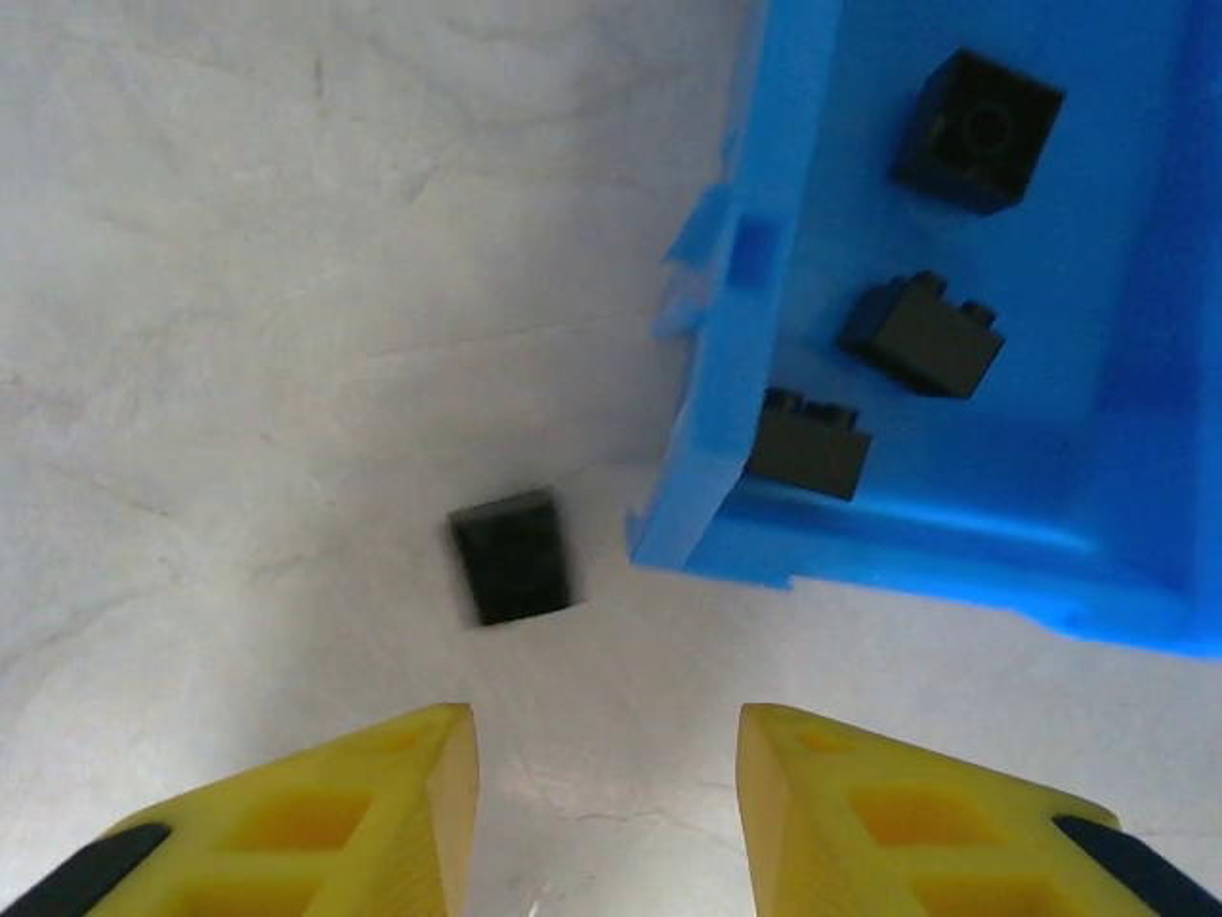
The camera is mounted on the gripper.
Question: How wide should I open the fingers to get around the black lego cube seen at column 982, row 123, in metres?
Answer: approx. 0.035 m

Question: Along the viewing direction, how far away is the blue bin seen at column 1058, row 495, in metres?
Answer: approx. 0.234 m

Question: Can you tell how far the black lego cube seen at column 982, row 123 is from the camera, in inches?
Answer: approx. 8.0 in

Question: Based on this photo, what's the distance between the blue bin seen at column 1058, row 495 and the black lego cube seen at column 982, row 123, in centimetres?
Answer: approx. 11.5 cm

